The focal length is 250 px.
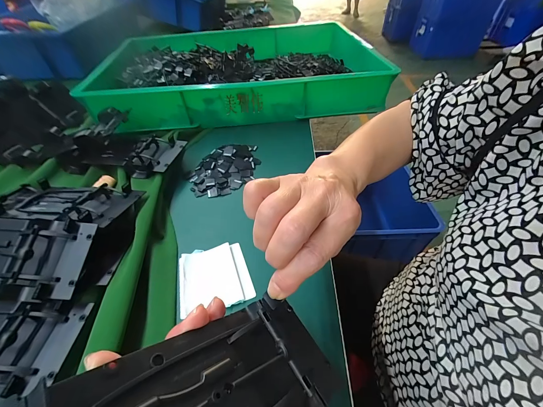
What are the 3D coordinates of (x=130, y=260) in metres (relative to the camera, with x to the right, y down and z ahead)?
(-0.143, 0.058, 0.256)

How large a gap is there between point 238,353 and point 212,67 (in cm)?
55.2

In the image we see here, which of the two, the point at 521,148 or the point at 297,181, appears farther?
the point at 521,148

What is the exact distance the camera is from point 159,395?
0.108 meters

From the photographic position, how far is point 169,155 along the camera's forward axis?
1.212 ft

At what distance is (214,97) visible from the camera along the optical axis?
42.9 centimetres

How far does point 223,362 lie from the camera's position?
133 millimetres

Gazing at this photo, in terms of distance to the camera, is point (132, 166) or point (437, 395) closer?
point (437, 395)

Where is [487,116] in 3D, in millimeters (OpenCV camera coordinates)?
(205, -83, 239)

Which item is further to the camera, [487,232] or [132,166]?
[132,166]

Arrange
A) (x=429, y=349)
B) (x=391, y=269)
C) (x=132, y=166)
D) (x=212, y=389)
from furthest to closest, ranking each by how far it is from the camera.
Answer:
(x=391, y=269), (x=132, y=166), (x=429, y=349), (x=212, y=389)

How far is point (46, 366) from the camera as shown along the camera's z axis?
204mm

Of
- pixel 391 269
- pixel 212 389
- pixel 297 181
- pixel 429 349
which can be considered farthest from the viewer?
pixel 391 269

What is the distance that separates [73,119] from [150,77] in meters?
0.177

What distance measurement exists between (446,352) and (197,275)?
26.4cm

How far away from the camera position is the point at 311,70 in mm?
563

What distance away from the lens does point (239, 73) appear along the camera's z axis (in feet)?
1.810

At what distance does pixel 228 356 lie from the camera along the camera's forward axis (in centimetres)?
13.7

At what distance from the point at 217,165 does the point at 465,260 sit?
32.0 centimetres

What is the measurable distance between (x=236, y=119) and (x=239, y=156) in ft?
0.358

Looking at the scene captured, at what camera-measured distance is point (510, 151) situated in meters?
0.222

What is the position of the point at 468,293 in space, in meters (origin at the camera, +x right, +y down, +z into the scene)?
(0.164, 0.075, 0.209)

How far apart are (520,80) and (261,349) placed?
0.957 ft
